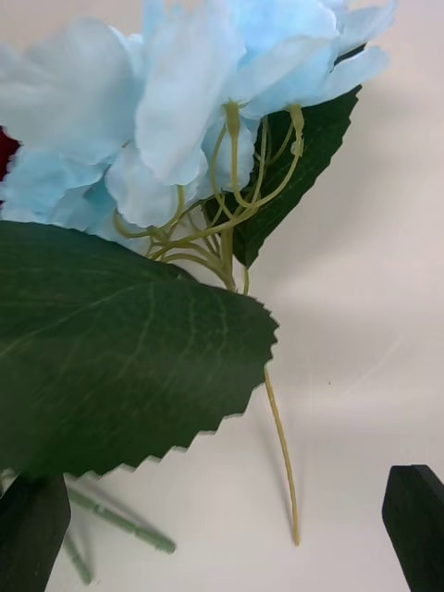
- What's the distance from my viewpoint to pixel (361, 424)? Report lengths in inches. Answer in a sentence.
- Pixel (361, 424) sits about 8.0 inches away.
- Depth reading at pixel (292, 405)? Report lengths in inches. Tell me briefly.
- Approximately 7.9 inches.
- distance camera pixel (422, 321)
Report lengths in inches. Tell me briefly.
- 7.3 inches or so.
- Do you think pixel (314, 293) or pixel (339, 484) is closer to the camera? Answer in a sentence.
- Pixel (314, 293) sits closer.
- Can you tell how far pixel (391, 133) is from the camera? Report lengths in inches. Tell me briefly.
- 6.4 inches.
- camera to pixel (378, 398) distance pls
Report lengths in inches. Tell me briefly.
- 7.8 inches or so.
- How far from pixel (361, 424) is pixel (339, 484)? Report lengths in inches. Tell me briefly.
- Roughly 1.7 inches in a straight line.
